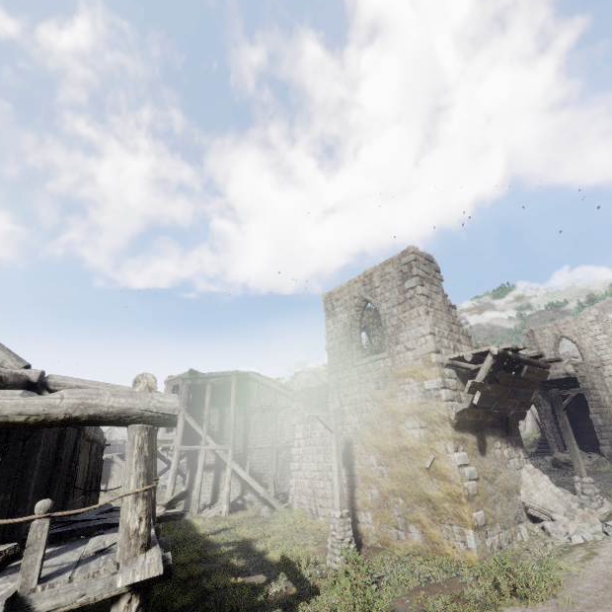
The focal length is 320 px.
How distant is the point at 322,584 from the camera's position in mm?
10072

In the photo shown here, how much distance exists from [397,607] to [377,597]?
19.6 inches

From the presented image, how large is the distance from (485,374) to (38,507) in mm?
11852

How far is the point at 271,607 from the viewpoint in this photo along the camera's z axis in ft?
29.5

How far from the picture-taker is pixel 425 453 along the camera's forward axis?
11225 mm

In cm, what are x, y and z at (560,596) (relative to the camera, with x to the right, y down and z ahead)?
(584, 669, 721)

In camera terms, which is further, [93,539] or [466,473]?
[466,473]

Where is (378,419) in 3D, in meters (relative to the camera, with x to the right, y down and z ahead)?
(3.04, 4.75, 13.15)

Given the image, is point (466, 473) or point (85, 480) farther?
point (85, 480)

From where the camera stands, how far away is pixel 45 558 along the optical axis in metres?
5.07

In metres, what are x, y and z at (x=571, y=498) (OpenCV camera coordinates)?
(10.82, 7.91, 12.78)

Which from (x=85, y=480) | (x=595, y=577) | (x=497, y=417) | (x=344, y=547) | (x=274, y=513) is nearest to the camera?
(x=595, y=577)

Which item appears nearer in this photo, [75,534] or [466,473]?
[75,534]

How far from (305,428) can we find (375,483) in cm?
670

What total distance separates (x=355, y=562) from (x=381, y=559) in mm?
866

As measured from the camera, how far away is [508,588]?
24.8 ft

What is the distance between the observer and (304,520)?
16242 mm

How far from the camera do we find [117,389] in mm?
7436

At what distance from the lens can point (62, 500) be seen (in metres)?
9.45

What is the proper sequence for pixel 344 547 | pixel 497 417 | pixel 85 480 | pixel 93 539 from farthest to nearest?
pixel 85 480, pixel 497 417, pixel 344 547, pixel 93 539

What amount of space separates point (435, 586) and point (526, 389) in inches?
331

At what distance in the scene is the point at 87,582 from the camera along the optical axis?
4119 millimetres

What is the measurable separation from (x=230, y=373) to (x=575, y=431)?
29.2 m
